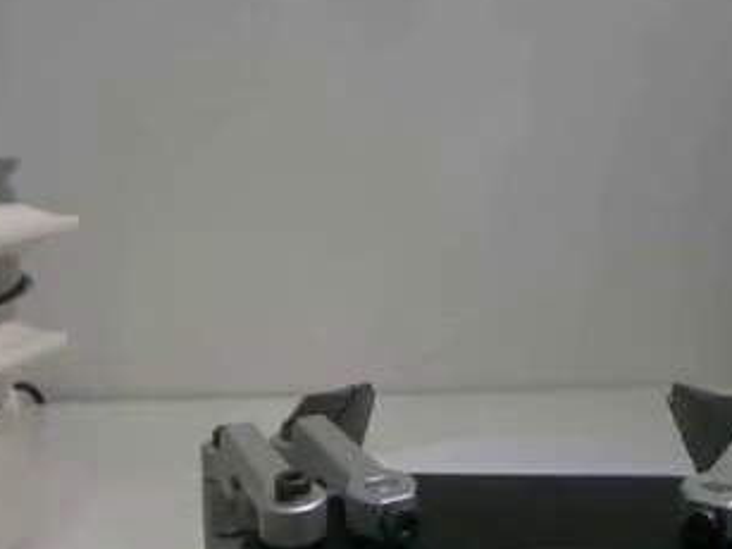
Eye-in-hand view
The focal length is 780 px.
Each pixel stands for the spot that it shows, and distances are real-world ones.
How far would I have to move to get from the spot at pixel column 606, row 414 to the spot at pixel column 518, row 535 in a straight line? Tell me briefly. I get 51.0 cm.
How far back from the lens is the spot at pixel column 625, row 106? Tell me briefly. It's 62.9 cm away.
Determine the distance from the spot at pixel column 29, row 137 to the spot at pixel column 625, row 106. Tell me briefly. Best guess: 51.4 cm.
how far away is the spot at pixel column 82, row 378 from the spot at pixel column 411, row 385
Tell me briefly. Approximately 29.0 cm.
